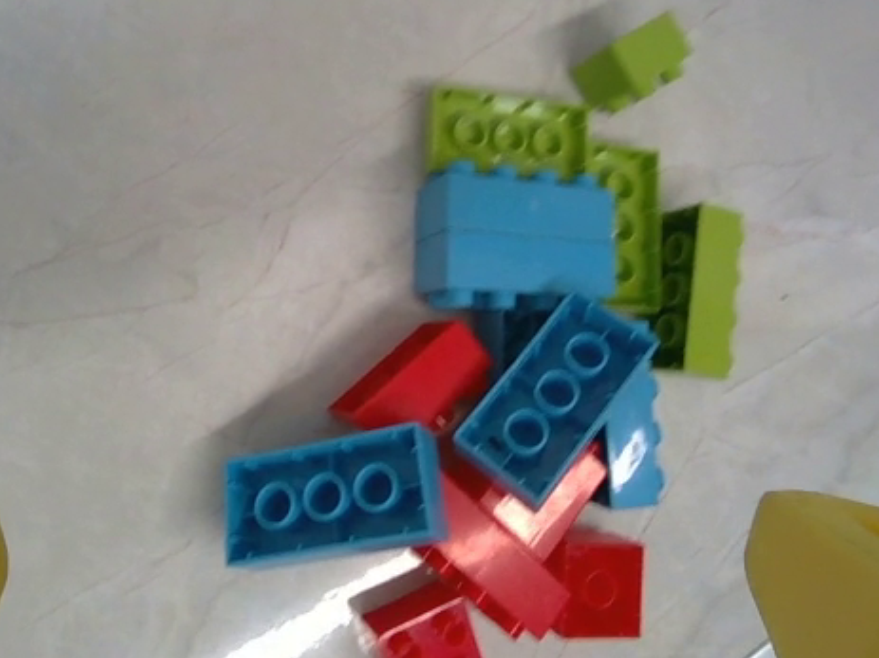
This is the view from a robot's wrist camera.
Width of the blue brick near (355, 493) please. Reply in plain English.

roughly 3.3 centimeters

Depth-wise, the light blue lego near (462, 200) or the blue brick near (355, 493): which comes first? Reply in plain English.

The blue brick is nearer the lens.

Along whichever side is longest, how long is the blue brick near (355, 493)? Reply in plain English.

Somewhere around 6.6 centimeters.

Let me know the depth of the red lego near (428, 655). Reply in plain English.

Its depth is about 23.5 centimeters.

